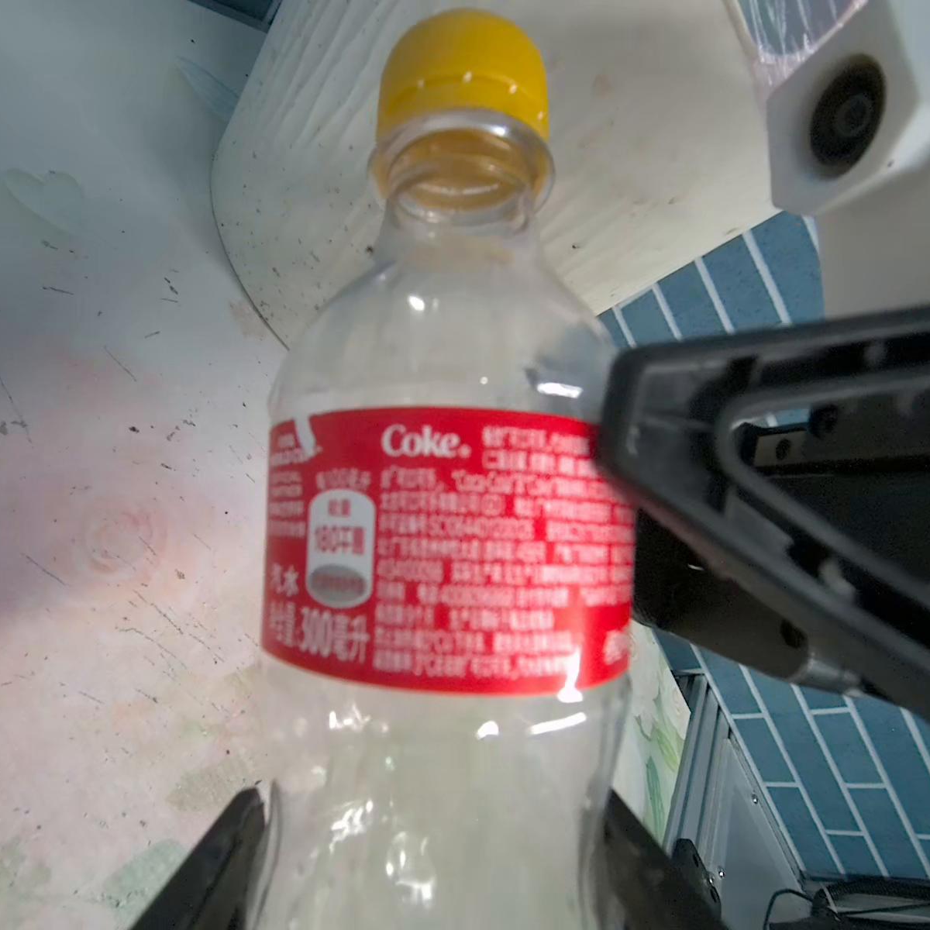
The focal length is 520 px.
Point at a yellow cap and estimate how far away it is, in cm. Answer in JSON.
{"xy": [464, 63], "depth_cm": 7.7}
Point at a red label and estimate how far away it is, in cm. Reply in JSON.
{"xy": [449, 531], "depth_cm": 5.9}
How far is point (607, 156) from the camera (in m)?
0.203
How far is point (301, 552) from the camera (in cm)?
6.5
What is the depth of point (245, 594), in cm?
25.3
